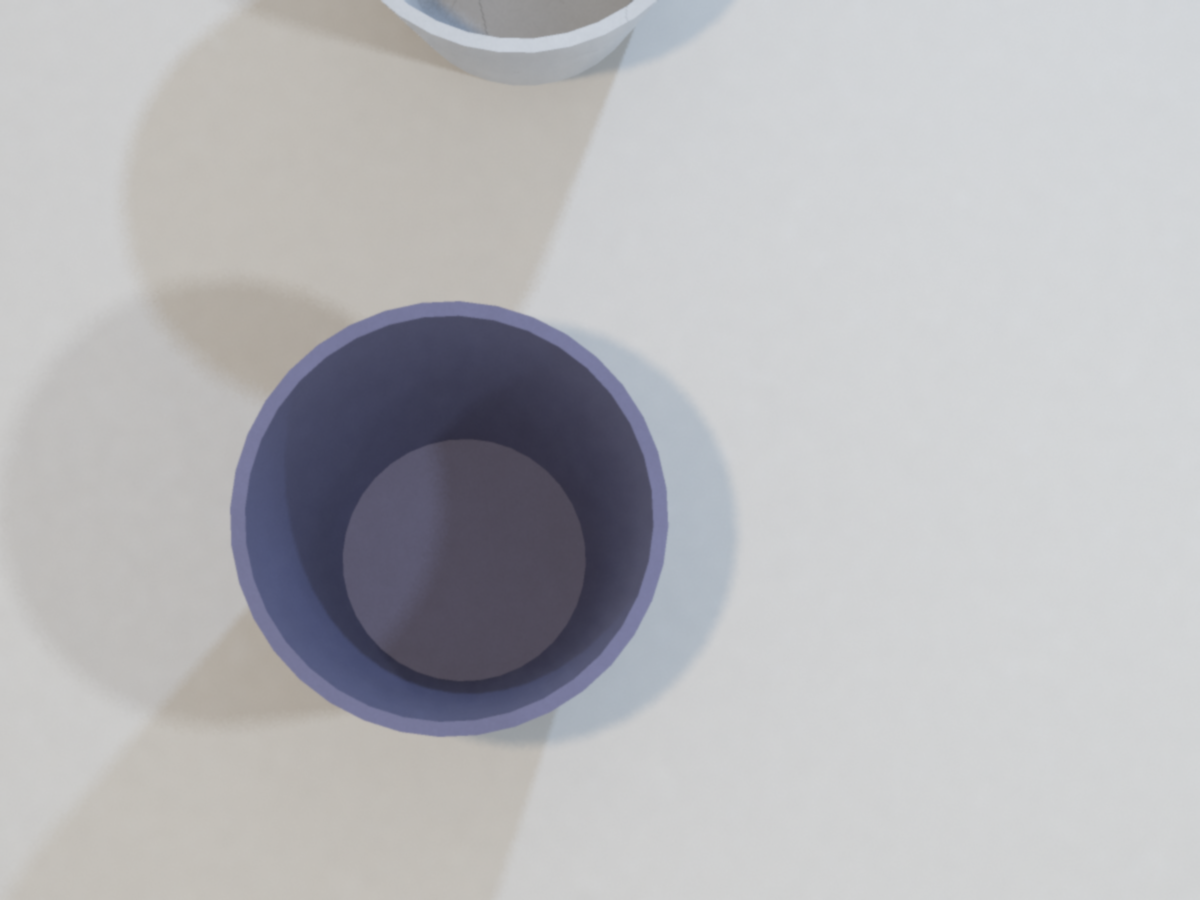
**Question:** Give me the range from the camera to the cup at pixel (x=449, y=519). (Unit: centimeters) Leave out the unit.
**Answer:** 73.5

**Question:** Give me the range from the camera to pixel (x=938, y=623). (Unit: centimeters) Leave out the unit.
**Answer:** 73.7

**Question:** Measure the straight-line distance from pixel (x=570, y=470) to the cup at pixel (x=449, y=519). (Unit: centimeters) Leave out the unit.
**Answer:** 3.5

**Question:** Say whether pixel (x=607, y=645) is located less than 29cm from the camera that shot this.
**Answer:** no

**Question:** Tell me the distance from the viewpoint to pixel (x=541, y=652). (Unit: centimeters) Leave out the unit.
**Answer:** 73.1

**Question:** Guess how far pixel (x=465, y=520) is from the lens. (Unit: centimeters) Leave out the unit.
**Answer:** 73.5

**Question:** Range to pixel (x=406, y=607)? (Unit: centimeters) Leave out the unit.
**Answer:** 73.2

**Question:** Give the depth of pixel (x=800, y=563) relative to the camera. (Unit: centimeters) Leave out the unit.
**Answer:** 73.8

